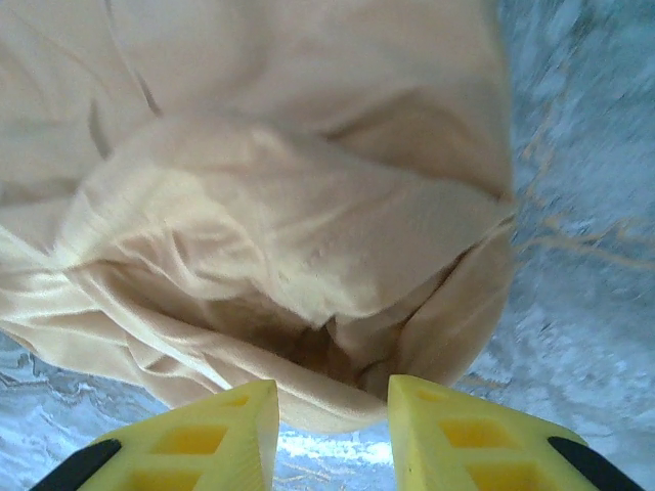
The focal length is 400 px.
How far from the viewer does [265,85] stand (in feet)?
0.487

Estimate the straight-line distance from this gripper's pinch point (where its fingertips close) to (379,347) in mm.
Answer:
33

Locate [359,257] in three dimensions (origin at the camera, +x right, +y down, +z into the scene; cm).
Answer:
(0.8, 0.3, 10.0)

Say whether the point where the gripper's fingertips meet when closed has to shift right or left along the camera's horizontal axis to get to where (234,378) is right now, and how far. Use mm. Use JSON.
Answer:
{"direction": "left", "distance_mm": 31}

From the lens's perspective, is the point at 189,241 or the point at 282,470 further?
the point at 282,470

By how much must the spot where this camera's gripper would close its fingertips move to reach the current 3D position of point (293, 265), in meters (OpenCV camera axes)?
(-0.010, -0.030, 0.010)

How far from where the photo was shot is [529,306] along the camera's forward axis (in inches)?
5.67

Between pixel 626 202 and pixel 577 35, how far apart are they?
0.059 m

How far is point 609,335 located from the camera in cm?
13.7

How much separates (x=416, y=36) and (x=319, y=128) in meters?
0.043

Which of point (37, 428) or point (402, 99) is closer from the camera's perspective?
point (402, 99)

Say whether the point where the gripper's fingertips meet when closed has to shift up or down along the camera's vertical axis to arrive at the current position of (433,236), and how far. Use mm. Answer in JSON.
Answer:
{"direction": "up", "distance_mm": 38}

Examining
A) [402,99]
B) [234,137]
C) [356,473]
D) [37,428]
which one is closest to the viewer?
[234,137]

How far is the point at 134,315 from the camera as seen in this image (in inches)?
5.11

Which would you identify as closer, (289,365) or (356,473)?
(289,365)

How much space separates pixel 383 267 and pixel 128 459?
67 millimetres

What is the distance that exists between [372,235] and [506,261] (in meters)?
0.052

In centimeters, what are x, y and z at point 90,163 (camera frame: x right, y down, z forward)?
(-10.1, -3.5, 16.7)

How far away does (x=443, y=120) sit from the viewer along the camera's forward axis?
4.99 inches

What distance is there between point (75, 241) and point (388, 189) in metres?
0.101

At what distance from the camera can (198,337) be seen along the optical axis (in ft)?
0.417

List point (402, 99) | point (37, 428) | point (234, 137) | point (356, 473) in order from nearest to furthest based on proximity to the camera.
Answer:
1. point (234, 137)
2. point (402, 99)
3. point (356, 473)
4. point (37, 428)

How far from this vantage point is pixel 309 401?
0.379 ft

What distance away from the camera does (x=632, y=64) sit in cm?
13.1

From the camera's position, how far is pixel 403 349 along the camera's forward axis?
122mm

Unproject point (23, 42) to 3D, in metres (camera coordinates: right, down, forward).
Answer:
(-0.139, -0.093, 0.180)
